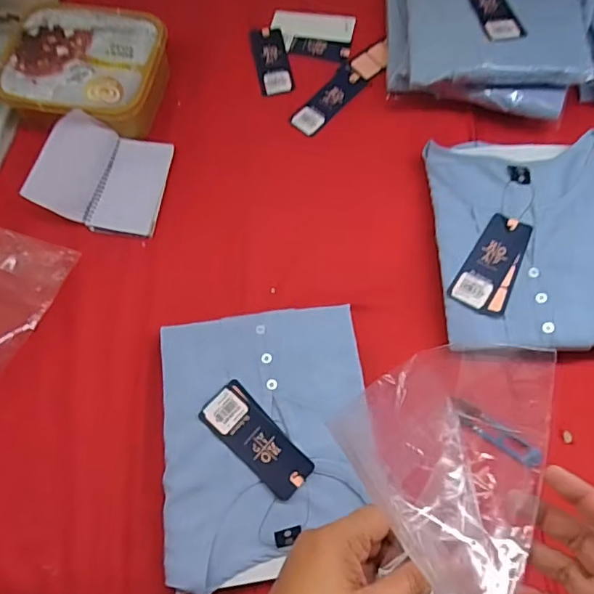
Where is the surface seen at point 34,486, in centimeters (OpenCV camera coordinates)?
(-26.7, 19.3, 53.7)

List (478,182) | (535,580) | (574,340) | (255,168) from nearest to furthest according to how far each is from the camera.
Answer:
(535,580), (574,340), (478,182), (255,168)

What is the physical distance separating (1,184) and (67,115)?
146mm

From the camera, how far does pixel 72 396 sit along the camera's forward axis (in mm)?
562

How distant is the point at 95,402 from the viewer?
562 millimetres

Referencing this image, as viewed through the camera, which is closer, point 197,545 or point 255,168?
point 197,545

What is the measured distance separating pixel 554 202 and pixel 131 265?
1.637 ft

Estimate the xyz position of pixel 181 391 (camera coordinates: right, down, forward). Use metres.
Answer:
(-0.117, 0.096, 0.537)

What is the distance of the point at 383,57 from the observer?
2.455 ft

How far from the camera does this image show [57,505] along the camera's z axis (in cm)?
52.9

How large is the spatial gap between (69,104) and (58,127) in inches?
1.45

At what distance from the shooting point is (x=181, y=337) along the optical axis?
1.828ft

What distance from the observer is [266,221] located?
26.36 inches

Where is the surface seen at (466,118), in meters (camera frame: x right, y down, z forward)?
(0.223, -0.236, 0.695)

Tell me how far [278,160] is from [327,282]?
18.6 cm

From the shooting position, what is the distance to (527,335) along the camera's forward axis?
54.9cm

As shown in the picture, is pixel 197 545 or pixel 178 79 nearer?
pixel 197 545

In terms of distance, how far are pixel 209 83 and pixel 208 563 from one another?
0.609m

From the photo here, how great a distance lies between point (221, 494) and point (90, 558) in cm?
14.2

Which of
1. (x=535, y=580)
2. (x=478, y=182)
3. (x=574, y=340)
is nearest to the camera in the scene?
(x=535, y=580)

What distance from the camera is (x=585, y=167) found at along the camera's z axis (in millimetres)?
628

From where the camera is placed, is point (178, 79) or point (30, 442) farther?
point (178, 79)

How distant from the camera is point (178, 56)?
2.534ft
